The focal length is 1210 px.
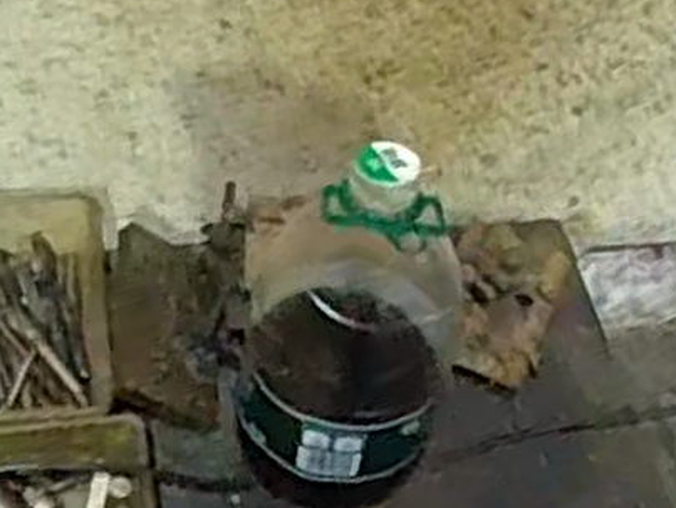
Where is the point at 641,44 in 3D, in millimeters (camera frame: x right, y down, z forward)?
(324, -225, 1345)

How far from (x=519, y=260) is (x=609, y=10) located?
282 millimetres

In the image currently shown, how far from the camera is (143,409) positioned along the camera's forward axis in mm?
1075

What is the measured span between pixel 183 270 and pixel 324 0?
0.974 feet

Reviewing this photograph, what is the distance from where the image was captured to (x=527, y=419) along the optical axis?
1181mm

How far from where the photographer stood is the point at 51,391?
3.557ft

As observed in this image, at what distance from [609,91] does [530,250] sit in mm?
258

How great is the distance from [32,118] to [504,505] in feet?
2.001

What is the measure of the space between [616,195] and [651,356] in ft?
1.328

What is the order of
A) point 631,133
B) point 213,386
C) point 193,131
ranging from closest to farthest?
point 213,386, point 193,131, point 631,133

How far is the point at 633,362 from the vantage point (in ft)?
6.155

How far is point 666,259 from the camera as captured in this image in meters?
1.715

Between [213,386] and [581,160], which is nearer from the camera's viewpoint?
[213,386]

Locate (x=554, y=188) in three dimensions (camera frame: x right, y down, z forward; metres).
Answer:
(0.266, -0.080, 1.533)

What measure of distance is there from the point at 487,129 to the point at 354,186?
561 millimetres

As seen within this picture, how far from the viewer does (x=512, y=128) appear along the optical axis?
1418mm

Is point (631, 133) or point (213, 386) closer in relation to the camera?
point (213, 386)

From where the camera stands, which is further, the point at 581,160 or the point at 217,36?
the point at 581,160

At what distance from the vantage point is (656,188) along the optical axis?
1.575 m

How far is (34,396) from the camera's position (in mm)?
1084

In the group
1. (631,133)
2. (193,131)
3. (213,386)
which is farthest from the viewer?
(631,133)

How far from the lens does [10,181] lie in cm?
129.0

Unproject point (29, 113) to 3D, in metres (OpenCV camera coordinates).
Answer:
(-0.319, -0.146, 1.234)
